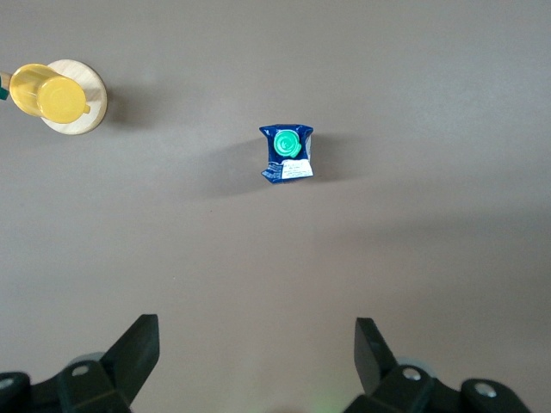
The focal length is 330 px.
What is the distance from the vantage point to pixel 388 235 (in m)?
0.627

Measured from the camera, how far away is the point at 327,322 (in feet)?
2.160

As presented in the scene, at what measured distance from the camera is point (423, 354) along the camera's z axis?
66.2cm

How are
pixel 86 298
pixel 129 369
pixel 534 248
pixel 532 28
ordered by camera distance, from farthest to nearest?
1. pixel 86 298
2. pixel 534 248
3. pixel 532 28
4. pixel 129 369

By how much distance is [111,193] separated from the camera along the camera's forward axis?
63.2cm

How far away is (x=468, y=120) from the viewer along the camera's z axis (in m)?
0.589

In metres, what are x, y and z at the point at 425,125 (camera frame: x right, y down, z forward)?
(0.264, -0.152, 0.593)

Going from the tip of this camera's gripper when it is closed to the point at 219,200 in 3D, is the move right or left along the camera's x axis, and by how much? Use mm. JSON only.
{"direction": "left", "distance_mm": 101}

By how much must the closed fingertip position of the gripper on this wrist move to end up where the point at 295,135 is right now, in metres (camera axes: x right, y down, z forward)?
(0.032, -0.155, 0.251)

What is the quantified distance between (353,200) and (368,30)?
0.970 feet

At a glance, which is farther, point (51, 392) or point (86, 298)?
point (86, 298)

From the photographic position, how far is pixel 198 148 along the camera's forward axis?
2.015ft

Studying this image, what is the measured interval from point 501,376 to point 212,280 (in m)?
0.609

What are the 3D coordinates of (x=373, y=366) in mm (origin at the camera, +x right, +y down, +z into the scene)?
(35, 57, 121)

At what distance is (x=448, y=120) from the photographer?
591mm

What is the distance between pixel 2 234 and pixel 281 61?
2.083ft

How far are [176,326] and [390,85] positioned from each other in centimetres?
61.4

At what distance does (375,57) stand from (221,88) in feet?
0.906

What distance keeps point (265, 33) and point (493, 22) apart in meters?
0.389

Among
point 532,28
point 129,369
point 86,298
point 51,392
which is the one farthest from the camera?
point 86,298

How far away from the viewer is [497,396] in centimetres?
9.3

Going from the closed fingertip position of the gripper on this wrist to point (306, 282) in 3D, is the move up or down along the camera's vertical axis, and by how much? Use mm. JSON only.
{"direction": "down", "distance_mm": 78}

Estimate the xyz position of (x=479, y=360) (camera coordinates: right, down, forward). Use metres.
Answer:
(0.401, 0.301, 0.660)

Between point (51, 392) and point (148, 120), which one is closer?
point (51, 392)

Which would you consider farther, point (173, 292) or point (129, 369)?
point (173, 292)

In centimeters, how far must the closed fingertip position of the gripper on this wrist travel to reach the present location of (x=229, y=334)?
54.6

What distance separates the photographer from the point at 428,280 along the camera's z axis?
638 mm
